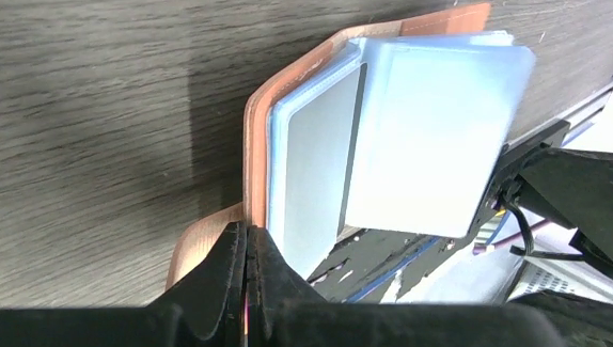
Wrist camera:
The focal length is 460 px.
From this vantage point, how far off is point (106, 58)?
Approximately 112 millimeters.
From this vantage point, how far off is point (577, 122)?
Approximately 616 millimeters.
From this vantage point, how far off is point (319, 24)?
Approximately 168 millimeters.
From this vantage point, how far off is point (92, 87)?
Approximately 113 millimeters.
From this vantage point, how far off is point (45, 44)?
Approximately 99 millimeters.
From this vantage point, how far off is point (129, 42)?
Approximately 115 millimeters.
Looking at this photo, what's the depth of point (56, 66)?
It's about 103 millimeters away.
